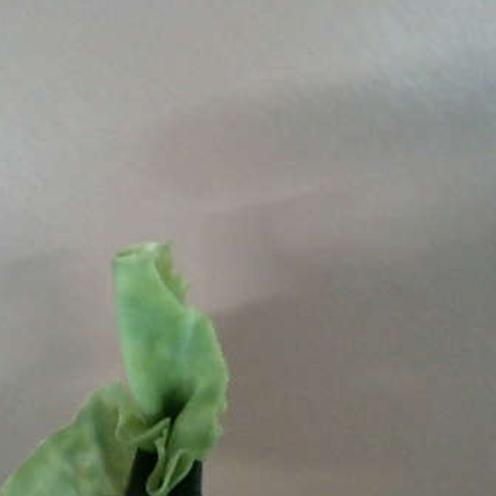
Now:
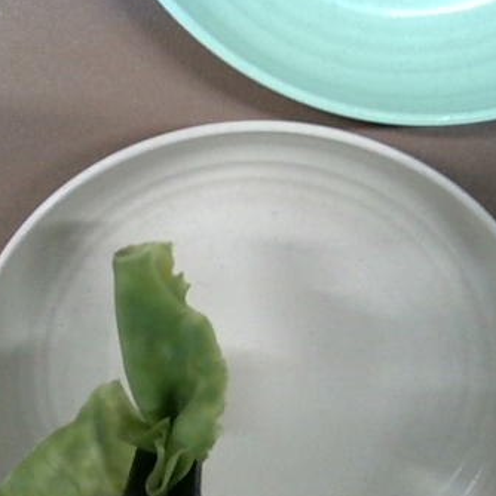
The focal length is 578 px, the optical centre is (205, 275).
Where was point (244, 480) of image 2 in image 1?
out of view
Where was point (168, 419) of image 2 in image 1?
moved
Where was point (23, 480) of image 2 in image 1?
moved
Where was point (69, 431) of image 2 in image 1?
moved
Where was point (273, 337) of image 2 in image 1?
out of view
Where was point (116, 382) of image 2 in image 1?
moved
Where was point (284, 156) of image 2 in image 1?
out of view
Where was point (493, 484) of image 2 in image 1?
out of view
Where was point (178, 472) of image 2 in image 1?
on the gripper
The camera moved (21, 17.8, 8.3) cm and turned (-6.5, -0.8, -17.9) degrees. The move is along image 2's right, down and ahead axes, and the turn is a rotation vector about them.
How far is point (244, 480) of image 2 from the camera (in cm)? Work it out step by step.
Same point in image 1: out of view, so can't triangulate
Depth by eye ≈ 22.2 cm
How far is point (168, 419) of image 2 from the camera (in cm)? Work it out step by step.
Same point in image 1: it moved, so can't triangulate
Depth by eye ≈ 14.5 cm
